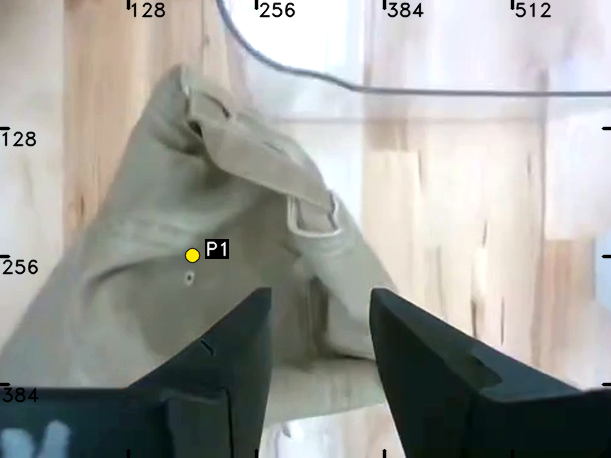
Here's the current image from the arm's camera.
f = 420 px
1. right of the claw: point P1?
Nope
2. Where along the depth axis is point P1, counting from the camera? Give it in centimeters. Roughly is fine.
22 centimeters
